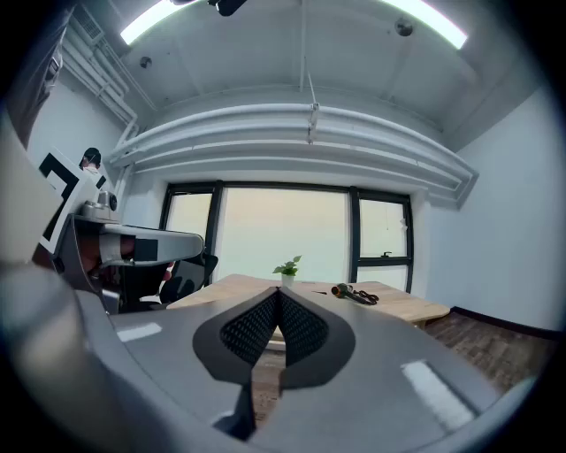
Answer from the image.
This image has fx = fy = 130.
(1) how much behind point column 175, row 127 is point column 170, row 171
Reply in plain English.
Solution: About 0.52m.
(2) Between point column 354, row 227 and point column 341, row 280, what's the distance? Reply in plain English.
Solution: ~0.63m
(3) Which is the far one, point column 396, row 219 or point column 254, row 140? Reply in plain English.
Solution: That's point column 396, row 219.
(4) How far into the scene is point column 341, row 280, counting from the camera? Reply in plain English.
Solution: Maybe 1.41m.
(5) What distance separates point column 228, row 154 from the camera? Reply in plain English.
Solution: Approximately 1.35m.
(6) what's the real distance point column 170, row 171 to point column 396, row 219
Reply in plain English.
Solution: ~3.05m
